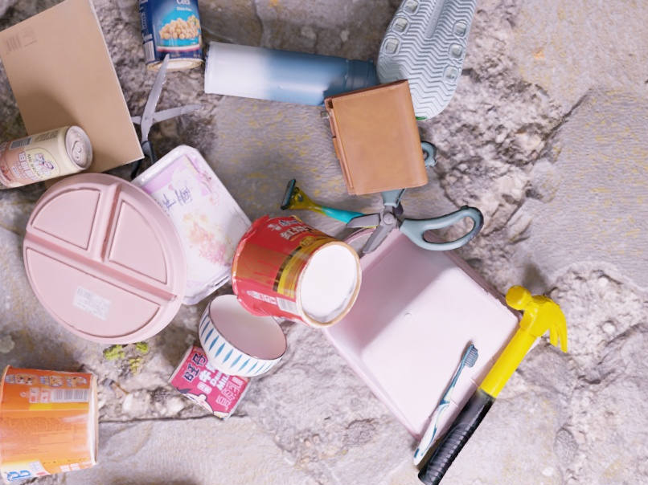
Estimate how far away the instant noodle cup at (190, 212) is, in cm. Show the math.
Edge pixels: (170, 151), (225, 284)
Real span across the line of sight ≈ 18.6 cm
Apparent span = √((225 - 170)² + (284 - 151)²) = 144 px
Focal length ≈ 740 px
Depth = focal length × real span / apparent span = 740 × 18.6 / 144 = 95.6 cm
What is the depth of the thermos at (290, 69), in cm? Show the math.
Edge pixels: (205, 64), (377, 83)
Real span across the line of sight ≈ 21.9 cm
Apparent span = √((377 - 205)² + (83 - 64)²) = 173 px
Depth = focal length × real span / apparent span = 740 × 21.9 / 173 = 93.7 cm
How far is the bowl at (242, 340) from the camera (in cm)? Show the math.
Edge pixels: (202, 315), (279, 361)
Real span across the line of sight ≈ 11.6 cm
Apparent span = √((279 - 202)² + (361 - 315)²) = 90 px
Depth = focal length × real span / apparent span = 740 × 11.6 / 90 = 95.4 cm
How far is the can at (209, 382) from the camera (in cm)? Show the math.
Edge pixels: (179, 363), (239, 402)
Real span across the line of sight ≈ 9.5 cm
Apparent span = √((239 - 179)² + (402 - 363)²) = 72 px
Depth = focal length × real span / apparent span = 740 × 9.5 / 72 = 97.6 cm
